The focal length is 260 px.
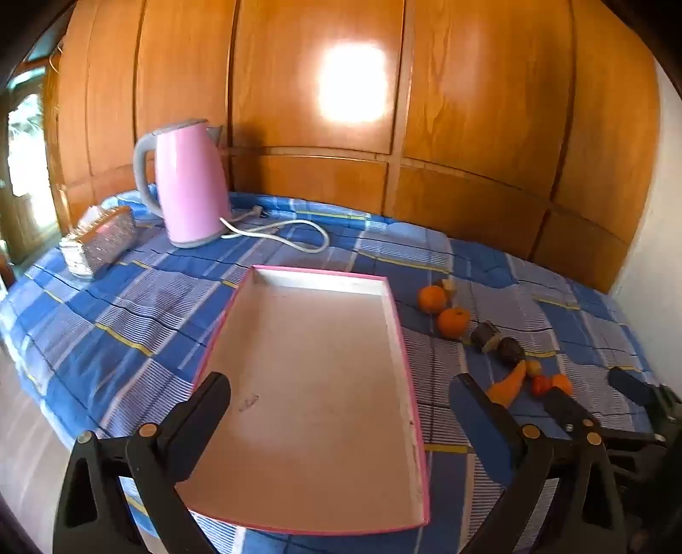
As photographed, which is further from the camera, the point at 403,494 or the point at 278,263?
the point at 278,263

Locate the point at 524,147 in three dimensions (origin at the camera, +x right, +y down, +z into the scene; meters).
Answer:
(0.390, -0.315, 0.381)

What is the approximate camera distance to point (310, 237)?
482 mm

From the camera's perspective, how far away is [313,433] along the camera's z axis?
0.660 feet

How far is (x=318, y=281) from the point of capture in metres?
0.35

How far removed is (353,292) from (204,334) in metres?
0.20

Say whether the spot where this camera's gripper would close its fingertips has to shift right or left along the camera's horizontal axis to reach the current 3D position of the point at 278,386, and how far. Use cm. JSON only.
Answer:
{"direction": "left", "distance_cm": 5.8}

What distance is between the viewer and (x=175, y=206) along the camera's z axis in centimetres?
39.2

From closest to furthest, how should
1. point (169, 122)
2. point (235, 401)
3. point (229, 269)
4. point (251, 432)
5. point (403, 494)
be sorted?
point (403, 494) < point (251, 432) < point (235, 401) < point (229, 269) < point (169, 122)

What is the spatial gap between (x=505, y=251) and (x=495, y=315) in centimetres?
26.8

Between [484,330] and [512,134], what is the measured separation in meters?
0.42

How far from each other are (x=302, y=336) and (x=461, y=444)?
203 mm

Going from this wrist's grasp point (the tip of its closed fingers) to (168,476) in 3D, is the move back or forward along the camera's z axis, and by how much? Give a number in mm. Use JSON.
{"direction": "back", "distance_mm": 80}

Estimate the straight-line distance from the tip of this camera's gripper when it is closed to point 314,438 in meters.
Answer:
0.11

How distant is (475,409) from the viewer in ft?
0.26

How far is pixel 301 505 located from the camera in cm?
14.9

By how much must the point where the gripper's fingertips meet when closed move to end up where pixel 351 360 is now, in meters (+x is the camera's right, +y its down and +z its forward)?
(0.013, 0.032, 0.140)

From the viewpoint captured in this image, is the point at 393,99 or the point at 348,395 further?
the point at 393,99

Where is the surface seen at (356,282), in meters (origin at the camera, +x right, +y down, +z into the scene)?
(0.023, -0.019, 0.353)

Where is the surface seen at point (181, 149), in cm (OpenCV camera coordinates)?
(-27.1, -25.5, 33.9)

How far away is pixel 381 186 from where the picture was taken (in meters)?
0.52

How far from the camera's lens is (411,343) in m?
0.30

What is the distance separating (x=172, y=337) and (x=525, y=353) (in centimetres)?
46.6

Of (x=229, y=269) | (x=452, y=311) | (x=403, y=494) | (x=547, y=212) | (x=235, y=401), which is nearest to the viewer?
(x=403, y=494)

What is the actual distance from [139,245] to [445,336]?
617mm

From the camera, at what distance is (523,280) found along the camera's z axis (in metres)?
0.44

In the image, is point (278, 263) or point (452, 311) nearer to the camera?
point (452, 311)
